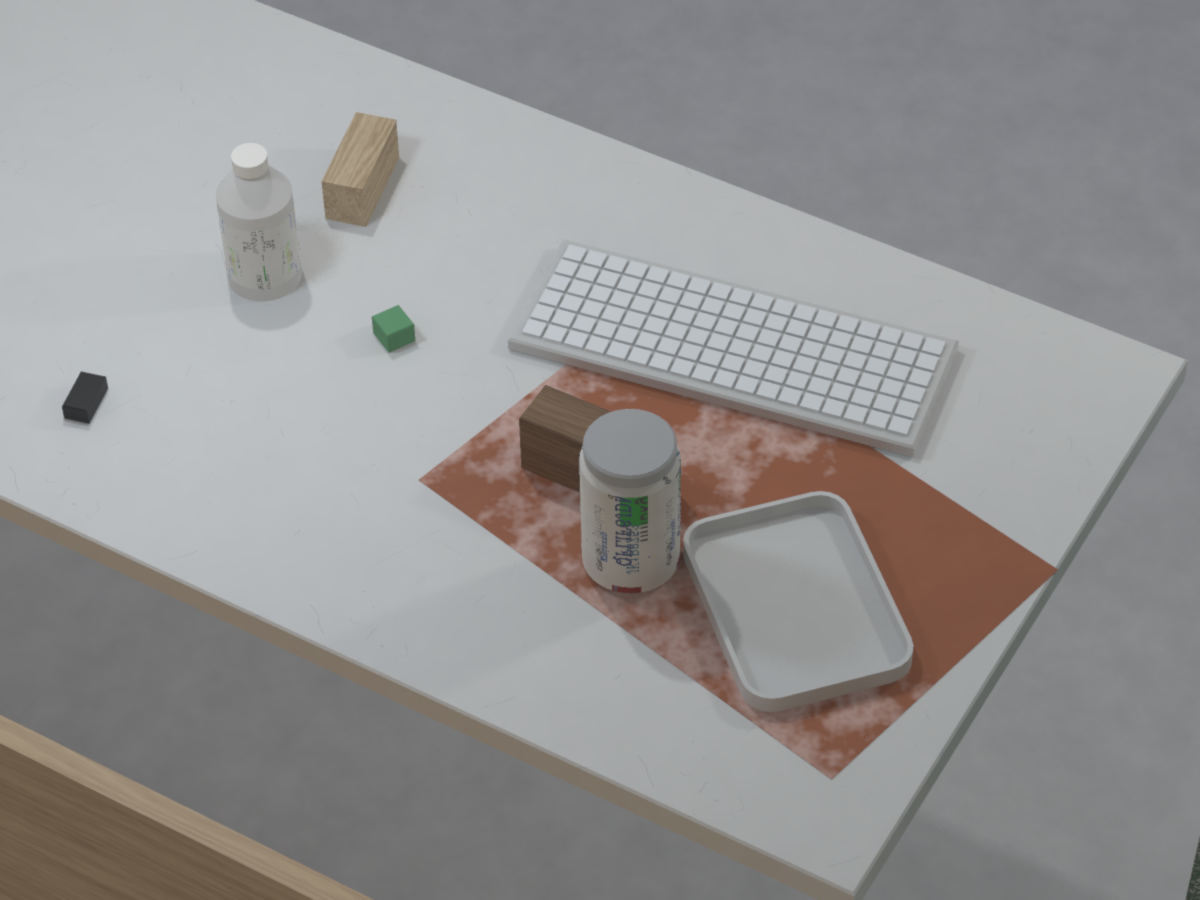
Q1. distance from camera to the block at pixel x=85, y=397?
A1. It's roughly 2.63m from the lens.

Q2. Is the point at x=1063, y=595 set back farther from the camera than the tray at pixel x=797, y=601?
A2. yes

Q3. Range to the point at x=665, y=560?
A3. Close to 2.48m.

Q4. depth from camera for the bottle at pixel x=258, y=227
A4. Approximately 2.66m.

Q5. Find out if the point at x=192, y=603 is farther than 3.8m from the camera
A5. no

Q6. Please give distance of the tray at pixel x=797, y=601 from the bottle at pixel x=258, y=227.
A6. 0.56m or so.

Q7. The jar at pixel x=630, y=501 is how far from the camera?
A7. It's roughly 2.41m from the lens.

